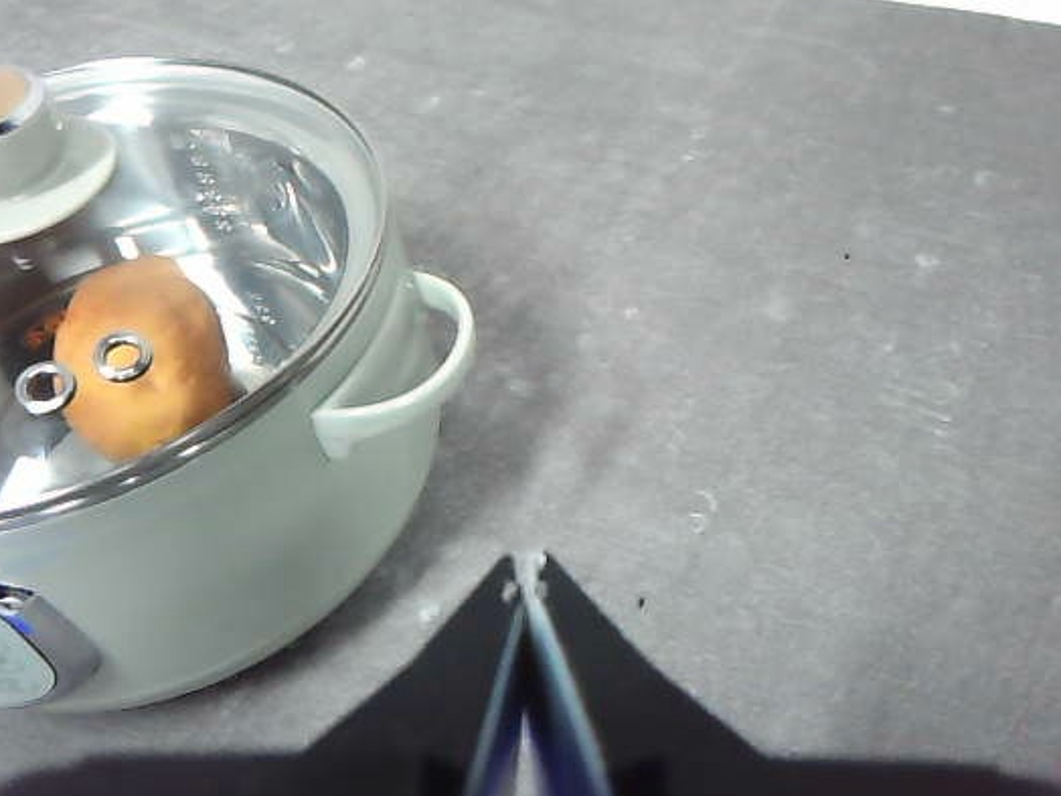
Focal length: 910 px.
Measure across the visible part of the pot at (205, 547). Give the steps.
Real size ≈ 25.7 cm
Opposite edges: (169, 59), (169, 697)
Apparent size = 697 − 59 = 638 px
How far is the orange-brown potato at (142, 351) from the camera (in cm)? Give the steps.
Real size ≈ 5.7 cm
Opposite edges: (75, 387), (215, 314)
Apparent size = √((215 − 75)² + (387 − 314)²) = 158 px
Distance = focal length × real size / apparent size = 910 × 5.7 / 158 = 32.8 cm
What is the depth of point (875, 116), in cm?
57.2
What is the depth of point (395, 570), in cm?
38.7
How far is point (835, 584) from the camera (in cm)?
36.8
